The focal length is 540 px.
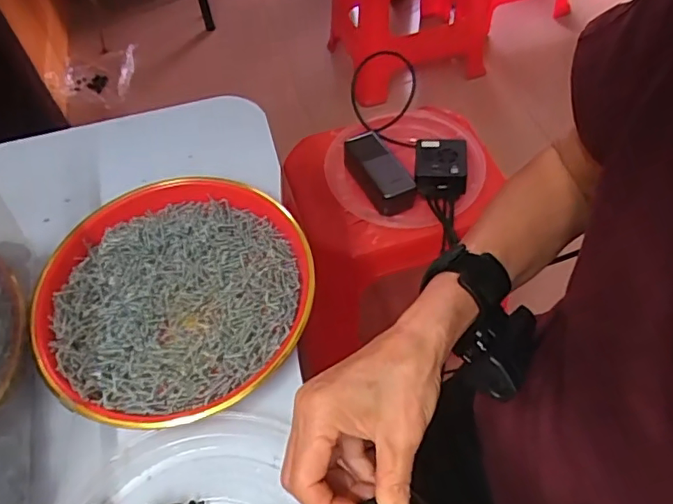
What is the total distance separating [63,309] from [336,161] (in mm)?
496

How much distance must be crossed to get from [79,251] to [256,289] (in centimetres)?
15.8

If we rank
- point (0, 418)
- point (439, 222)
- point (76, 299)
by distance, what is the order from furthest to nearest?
point (439, 222), point (76, 299), point (0, 418)

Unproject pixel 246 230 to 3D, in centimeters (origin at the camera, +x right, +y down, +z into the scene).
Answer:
(-8.0, -1.9, 47.9)

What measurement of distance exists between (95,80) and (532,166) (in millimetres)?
1639

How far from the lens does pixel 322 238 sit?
0.770m

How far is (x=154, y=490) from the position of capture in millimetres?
377

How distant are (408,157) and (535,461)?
55.8 cm

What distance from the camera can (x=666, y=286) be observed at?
0.241 m

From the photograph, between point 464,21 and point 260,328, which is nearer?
point 260,328

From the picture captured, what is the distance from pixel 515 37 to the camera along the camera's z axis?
1.788 meters

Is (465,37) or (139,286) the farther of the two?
(465,37)

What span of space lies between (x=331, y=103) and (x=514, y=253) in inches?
63.77

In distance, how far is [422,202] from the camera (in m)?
0.816

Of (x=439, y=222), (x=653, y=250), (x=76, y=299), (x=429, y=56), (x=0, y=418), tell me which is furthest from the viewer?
(x=429, y=56)

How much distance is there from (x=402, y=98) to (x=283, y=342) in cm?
147.7

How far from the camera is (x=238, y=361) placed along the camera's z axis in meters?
0.409

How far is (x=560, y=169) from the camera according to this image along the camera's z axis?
389mm

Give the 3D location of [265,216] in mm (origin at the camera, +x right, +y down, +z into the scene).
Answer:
(-63, -31, 483)

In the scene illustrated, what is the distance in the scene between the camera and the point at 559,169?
39.1 centimetres

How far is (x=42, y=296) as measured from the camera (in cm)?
43.6

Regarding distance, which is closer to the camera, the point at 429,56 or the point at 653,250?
the point at 653,250

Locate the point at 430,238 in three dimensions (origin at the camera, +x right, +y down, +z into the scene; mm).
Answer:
(136, -20, 779)
